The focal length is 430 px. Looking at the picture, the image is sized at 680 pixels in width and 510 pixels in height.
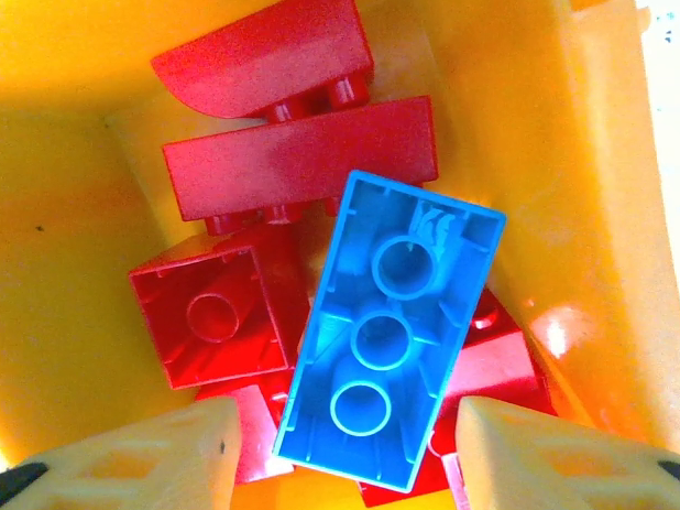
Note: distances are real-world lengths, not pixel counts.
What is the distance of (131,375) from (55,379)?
0.081 feet

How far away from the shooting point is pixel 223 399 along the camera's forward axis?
0.283 feet

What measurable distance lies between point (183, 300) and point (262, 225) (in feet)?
0.10

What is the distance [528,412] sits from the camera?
0.260 feet

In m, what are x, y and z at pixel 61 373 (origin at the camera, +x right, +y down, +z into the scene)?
(-0.064, 0.027, 0.098)

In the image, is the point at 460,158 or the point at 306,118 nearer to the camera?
the point at 306,118

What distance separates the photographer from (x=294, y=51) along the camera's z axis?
100 mm

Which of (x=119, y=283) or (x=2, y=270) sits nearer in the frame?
(x=2, y=270)

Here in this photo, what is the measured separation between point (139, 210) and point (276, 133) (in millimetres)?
64

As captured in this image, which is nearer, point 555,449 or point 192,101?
point 555,449

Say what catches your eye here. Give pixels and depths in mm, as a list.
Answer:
- upside-down blue brick (390, 332): 94 mm

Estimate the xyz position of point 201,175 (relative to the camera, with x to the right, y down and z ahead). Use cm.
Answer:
(-3.5, -2.0, 10.8)

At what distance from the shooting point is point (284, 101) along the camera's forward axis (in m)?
0.10

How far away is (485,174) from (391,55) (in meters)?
0.04

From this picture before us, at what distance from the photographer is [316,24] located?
3.86 inches

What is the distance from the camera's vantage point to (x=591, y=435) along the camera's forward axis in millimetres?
70

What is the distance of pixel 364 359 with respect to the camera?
8.8 cm

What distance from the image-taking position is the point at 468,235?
8.7 centimetres
